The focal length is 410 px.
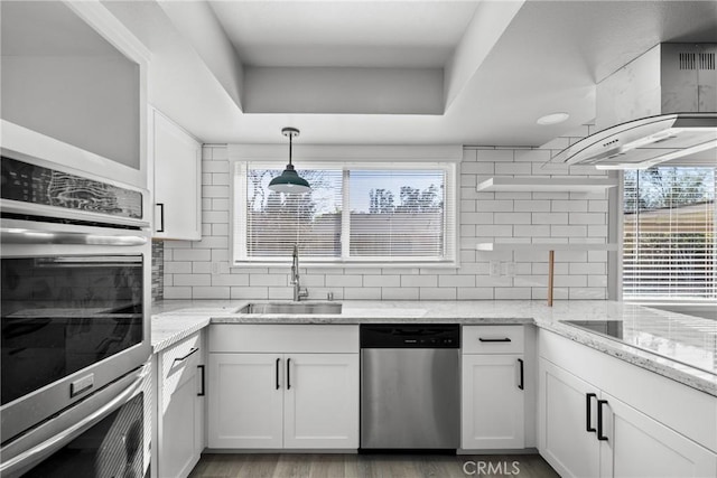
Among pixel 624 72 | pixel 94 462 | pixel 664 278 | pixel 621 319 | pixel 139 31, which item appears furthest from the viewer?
pixel 664 278

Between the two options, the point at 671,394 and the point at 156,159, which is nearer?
the point at 671,394

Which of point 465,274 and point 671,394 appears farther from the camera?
point 465,274

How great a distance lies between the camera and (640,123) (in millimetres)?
1615

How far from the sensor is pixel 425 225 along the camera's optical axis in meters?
3.17

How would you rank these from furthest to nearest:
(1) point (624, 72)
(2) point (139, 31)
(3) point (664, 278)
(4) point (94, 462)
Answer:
(3) point (664, 278) > (1) point (624, 72) > (2) point (139, 31) > (4) point (94, 462)

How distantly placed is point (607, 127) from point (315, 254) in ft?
6.65

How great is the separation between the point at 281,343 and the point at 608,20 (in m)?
2.13

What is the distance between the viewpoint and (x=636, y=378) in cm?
155

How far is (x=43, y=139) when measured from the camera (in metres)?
0.97

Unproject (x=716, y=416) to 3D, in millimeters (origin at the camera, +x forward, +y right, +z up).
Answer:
(1199, 1039, -517)

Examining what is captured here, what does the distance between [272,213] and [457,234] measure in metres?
1.41

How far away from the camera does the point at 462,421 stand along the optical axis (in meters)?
2.44

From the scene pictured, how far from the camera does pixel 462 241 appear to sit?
3135mm

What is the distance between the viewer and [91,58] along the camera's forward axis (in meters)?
1.22

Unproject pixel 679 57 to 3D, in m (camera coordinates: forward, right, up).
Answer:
(1.58, 1.23, 0.69)

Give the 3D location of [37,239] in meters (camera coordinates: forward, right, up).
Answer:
(0.93, -0.72, 0.00)

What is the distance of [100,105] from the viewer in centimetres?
127

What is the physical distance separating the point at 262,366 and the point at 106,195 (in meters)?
1.49

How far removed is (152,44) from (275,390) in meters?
1.85

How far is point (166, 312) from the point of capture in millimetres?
2516

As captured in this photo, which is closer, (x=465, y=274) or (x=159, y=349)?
(x=159, y=349)

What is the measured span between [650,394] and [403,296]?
1780 mm
